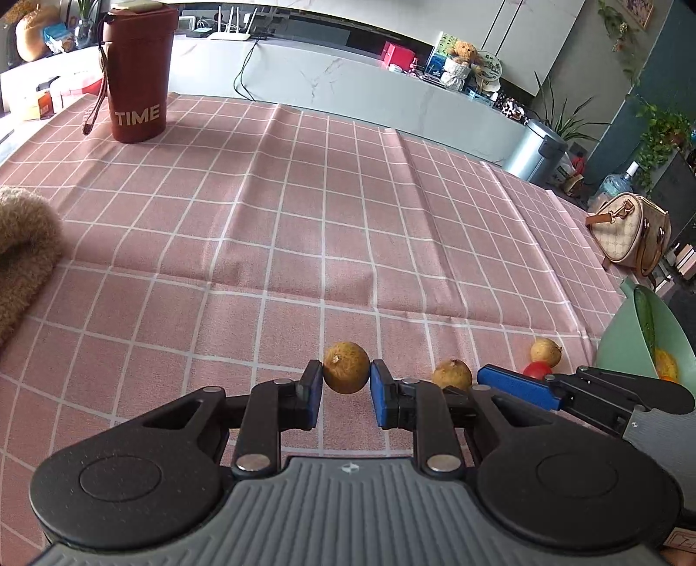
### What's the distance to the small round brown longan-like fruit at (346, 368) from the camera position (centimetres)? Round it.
Approximately 14 centimetres

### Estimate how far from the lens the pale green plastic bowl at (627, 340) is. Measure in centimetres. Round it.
Approximately 20 centimetres

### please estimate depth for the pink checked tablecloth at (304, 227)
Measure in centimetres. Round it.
Approximately 26 centimetres

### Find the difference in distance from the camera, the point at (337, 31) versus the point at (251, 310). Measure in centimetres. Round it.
Approximately 111 centimetres

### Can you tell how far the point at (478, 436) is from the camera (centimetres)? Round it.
Approximately 8 centimetres

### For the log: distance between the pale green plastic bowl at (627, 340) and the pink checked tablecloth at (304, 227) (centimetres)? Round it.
Approximately 29 centimetres

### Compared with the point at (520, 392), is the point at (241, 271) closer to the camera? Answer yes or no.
No

